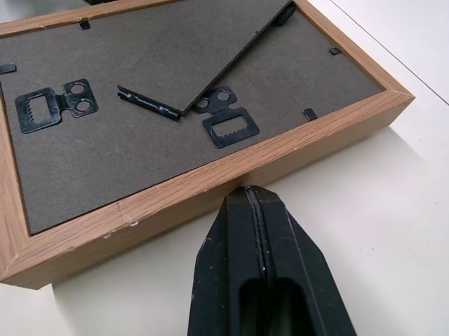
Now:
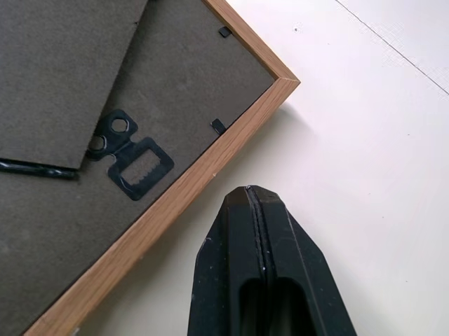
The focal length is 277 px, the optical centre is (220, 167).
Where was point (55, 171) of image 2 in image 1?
moved
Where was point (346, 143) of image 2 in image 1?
hidden
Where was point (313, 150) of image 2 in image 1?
hidden
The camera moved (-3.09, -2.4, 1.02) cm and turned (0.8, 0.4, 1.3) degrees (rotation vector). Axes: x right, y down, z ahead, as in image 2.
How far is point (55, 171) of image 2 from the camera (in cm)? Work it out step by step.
In image 1: it moved, so can't triangulate
Depth by eye ≈ 9.2 cm
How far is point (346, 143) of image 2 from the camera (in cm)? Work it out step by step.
In image 1: hidden, so can't triangulate
Depth by eye ≈ 15.8 cm
